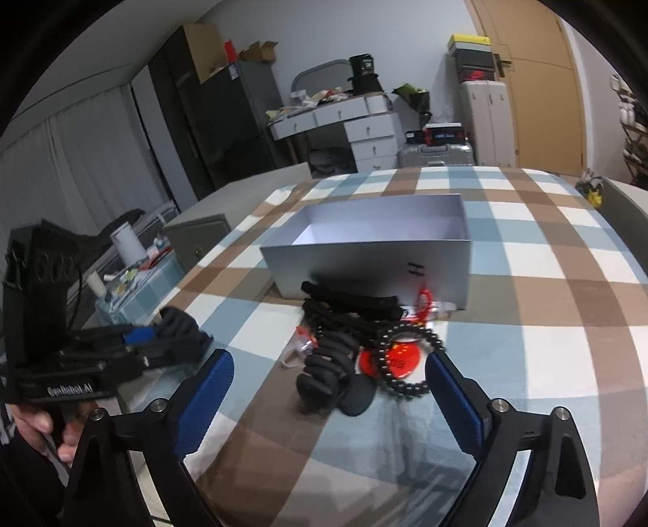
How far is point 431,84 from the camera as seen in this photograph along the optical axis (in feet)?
4.550

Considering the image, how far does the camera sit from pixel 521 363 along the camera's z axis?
127 mm

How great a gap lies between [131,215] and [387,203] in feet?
8.121

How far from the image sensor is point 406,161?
1.317 meters

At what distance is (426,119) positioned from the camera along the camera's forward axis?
1487 millimetres

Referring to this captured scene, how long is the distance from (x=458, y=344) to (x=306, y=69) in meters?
2.426

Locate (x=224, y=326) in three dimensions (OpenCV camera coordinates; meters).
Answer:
(-0.115, 0.048, 0.250)

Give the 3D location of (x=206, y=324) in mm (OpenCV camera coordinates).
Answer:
(-145, 50, 262)

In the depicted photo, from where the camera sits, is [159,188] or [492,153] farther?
[159,188]

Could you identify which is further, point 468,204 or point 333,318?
point 468,204

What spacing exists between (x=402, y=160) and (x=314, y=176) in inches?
34.74

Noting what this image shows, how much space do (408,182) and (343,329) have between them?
393mm

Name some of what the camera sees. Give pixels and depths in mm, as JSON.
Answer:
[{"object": "gray box", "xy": [365, 264], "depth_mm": 191}]

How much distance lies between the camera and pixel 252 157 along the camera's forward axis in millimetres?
1913

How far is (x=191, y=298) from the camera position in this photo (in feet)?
1.057

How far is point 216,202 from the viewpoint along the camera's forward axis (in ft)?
2.097

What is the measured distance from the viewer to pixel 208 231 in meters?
0.559

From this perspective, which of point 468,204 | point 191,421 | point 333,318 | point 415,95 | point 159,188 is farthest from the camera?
point 159,188
